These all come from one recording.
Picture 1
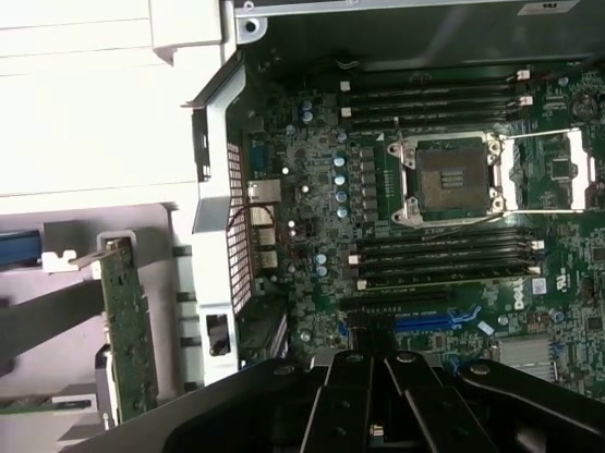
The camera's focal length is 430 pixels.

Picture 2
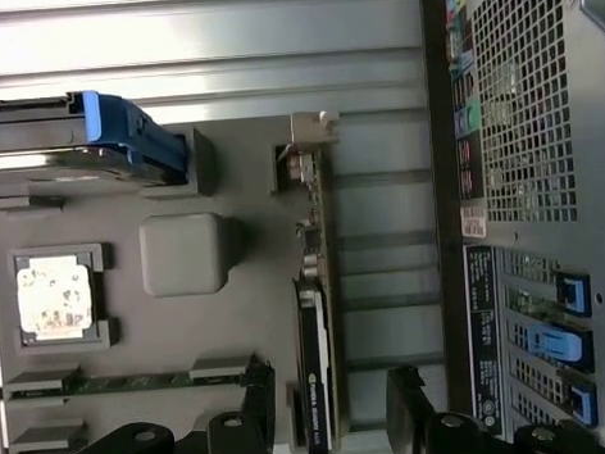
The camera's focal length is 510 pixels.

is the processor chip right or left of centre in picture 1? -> right
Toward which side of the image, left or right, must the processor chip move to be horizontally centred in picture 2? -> right
